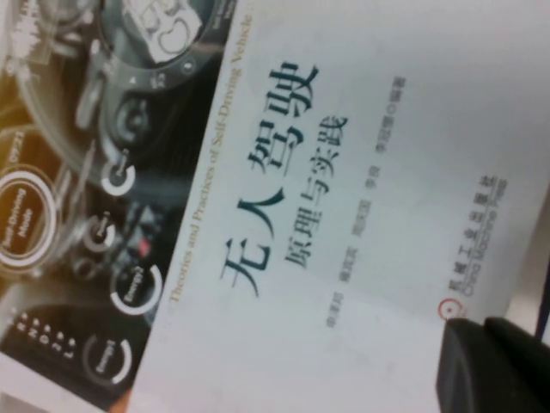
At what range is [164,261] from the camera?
201mm

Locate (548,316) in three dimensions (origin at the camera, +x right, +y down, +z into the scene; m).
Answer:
(0.085, 0.030, 0.163)

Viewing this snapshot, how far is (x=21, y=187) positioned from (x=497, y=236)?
193 millimetres

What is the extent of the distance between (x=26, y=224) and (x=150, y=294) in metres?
0.071

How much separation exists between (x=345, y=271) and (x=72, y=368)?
0.123m

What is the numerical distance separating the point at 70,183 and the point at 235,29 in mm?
94

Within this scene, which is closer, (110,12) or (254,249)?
(254,249)

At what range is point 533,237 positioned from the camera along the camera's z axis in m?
0.152

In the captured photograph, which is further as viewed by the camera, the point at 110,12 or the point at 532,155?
the point at 110,12

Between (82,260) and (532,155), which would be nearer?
(532,155)

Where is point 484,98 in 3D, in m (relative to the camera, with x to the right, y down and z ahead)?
(0.062, -0.035, 0.155)

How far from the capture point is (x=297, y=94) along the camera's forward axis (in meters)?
0.181

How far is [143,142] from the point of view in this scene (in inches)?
8.15

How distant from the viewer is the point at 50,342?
0.221 metres

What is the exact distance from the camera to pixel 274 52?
185 mm

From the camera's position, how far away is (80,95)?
221 millimetres

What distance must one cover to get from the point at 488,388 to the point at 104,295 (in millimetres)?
162

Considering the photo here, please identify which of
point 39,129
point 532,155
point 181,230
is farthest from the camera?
point 39,129

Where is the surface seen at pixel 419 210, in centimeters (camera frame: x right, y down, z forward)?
(4.6, -0.2, 16.3)

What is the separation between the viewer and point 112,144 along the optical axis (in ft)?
0.699

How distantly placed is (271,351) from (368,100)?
9.1 cm

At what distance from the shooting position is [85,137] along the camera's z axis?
21.8cm

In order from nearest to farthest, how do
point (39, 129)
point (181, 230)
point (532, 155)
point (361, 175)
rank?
point (532, 155) → point (361, 175) → point (181, 230) → point (39, 129)
